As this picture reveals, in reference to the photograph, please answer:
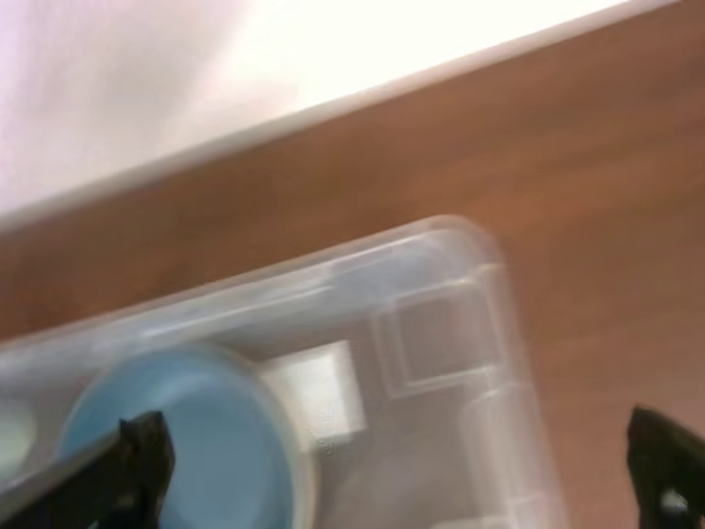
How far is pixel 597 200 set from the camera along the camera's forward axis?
33.7cm

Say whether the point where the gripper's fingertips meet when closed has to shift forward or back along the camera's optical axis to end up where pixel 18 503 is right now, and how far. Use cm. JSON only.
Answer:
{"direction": "back", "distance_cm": 2.9}

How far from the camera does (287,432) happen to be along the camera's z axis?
335 millimetres

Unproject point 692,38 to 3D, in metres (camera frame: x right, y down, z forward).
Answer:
(0.250, -0.166, 0.329)

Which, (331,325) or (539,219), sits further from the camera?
(331,325)

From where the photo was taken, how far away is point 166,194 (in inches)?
18.70

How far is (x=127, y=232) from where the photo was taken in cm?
48.6

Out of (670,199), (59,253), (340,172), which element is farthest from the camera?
(59,253)

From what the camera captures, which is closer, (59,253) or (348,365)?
(348,365)

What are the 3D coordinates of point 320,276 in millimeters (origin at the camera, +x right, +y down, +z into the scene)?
(-25, 11, 405)

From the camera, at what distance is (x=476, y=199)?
1.209 ft

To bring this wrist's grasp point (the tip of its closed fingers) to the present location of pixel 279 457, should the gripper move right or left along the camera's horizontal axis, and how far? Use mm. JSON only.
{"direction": "left", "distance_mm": 58}

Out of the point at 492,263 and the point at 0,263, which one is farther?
the point at 0,263

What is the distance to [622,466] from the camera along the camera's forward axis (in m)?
0.310

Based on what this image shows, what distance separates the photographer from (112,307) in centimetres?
48.1

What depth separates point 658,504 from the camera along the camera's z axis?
7.8cm

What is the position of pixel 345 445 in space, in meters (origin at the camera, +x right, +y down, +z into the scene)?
(-0.004, 0.144, 0.378)

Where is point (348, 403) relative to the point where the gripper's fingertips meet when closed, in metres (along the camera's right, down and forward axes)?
(-0.009, 0.076, 0.287)

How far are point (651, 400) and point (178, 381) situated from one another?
13.97 inches

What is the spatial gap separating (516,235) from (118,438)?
320 mm

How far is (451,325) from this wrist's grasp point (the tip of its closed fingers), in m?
0.277

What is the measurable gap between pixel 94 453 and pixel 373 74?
38.2 centimetres

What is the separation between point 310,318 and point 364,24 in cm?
23.1

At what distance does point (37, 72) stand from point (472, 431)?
406 mm

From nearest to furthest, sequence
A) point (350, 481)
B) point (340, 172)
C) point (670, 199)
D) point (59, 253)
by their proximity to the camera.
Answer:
point (670, 199) → point (350, 481) → point (340, 172) → point (59, 253)

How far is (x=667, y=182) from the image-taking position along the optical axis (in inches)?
12.69

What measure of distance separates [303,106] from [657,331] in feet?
1.111
